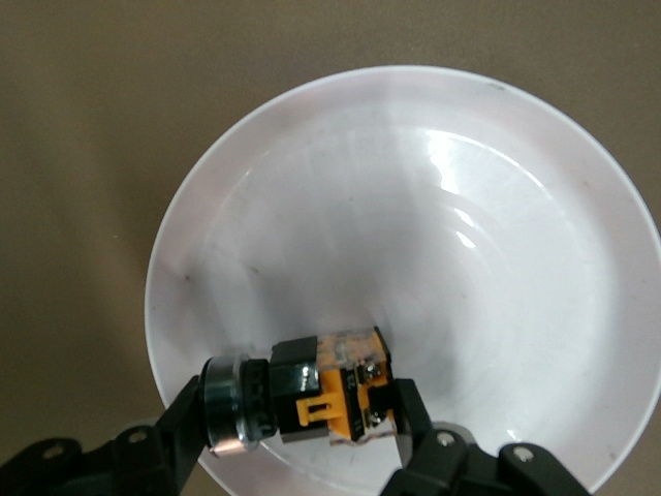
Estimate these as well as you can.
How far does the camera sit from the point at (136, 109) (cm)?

15.6 centimetres.

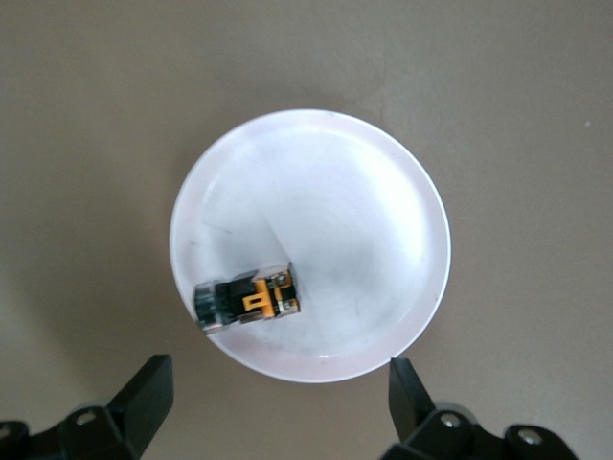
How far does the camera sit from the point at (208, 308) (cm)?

23.8 centimetres.

